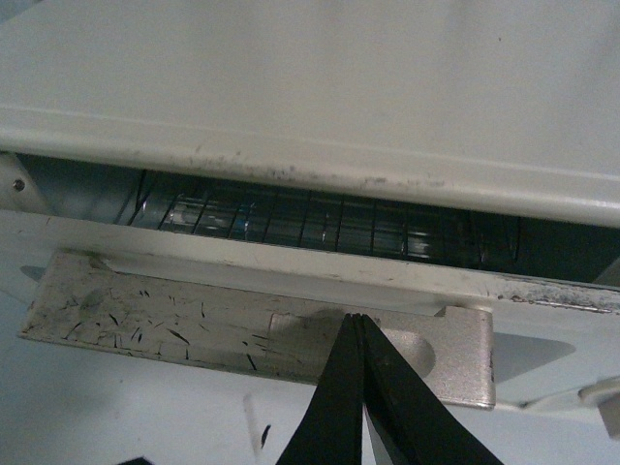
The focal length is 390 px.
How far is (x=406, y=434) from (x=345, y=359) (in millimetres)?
21

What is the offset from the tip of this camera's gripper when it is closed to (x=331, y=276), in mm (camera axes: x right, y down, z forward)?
(-2, -12, 4)

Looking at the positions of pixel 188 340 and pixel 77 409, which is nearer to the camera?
pixel 188 340

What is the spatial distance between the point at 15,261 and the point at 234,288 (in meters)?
0.09

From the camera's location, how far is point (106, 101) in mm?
131

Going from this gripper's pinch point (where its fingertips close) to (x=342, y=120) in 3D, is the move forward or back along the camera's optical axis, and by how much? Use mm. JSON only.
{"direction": "forward", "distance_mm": 28}

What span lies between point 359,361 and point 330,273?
3.0cm

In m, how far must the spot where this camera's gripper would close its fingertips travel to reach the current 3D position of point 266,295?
0.02

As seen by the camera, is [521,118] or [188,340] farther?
[521,118]

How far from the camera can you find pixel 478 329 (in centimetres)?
10.3

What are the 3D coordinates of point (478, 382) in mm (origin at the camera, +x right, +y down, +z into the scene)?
(42, 37, 97)

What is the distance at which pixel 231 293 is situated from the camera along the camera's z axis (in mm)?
111

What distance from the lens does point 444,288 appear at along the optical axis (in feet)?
0.34

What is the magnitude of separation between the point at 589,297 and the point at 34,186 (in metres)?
0.20

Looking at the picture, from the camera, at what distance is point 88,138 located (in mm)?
117

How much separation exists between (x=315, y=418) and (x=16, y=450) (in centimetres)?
27.1

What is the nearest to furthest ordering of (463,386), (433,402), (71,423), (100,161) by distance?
(433,402) < (463,386) < (100,161) < (71,423)

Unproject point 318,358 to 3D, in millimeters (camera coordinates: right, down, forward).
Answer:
(2, 32, 102)

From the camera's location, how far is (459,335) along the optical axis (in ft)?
0.34

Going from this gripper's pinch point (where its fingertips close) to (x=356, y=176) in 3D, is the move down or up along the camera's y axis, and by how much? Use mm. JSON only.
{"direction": "up", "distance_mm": 40}

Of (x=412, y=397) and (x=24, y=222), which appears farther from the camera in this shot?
(x=24, y=222)

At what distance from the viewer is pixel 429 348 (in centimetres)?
10.1

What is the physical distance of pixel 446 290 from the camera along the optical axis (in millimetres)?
103

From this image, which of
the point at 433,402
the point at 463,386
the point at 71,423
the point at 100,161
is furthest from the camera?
the point at 71,423

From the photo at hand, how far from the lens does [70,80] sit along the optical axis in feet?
0.46

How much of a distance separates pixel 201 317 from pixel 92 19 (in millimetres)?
159

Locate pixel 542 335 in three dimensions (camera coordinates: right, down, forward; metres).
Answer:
(0.074, 0.031, 0.121)
